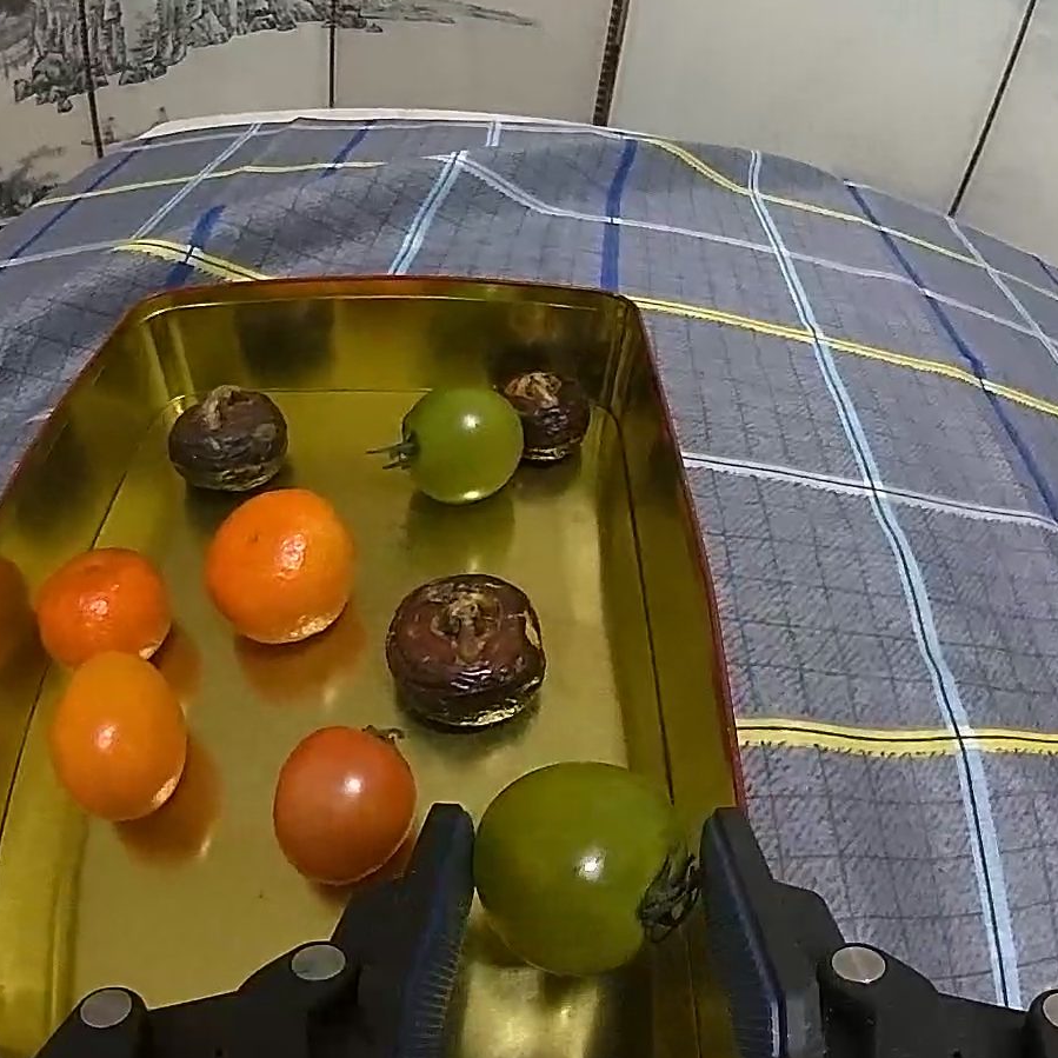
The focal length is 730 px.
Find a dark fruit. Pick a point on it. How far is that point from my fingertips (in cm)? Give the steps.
Where the fingertips would meet: pixel (580, 824), depth ≈ 13.1 cm
Dark fruit: pixel (465, 654), depth ≈ 16.3 cm
Ahead = object depth − fingertip depth = 16.3 − 13.1 = 3.2 cm
Right of the fingertips ≈ -2.6 cm
Down from the fingertips ≈ -3.1 cm
Distance = √(ahead² + right² + down²) = √(3.2² + (-2.6)² + (-3.1)²) = 5.2 cm
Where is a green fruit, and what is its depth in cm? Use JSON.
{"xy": [583, 862], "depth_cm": 11.0}
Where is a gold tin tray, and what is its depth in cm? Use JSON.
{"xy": [7, 905], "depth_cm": 12.8}
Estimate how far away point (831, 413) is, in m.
0.284
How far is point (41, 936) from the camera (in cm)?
12.7
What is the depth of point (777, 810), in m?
0.176
